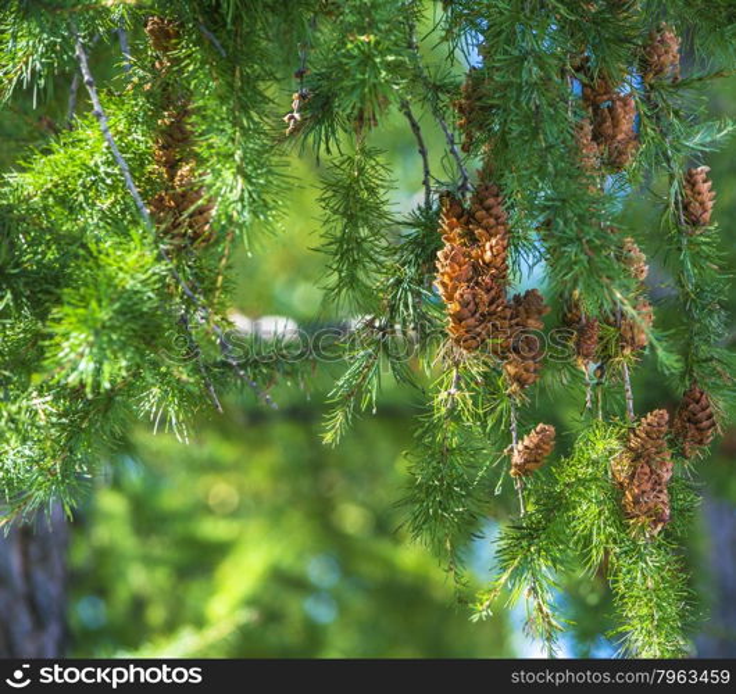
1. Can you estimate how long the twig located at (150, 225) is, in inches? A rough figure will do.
9 inches
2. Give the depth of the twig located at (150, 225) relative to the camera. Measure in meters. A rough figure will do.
0.74 meters
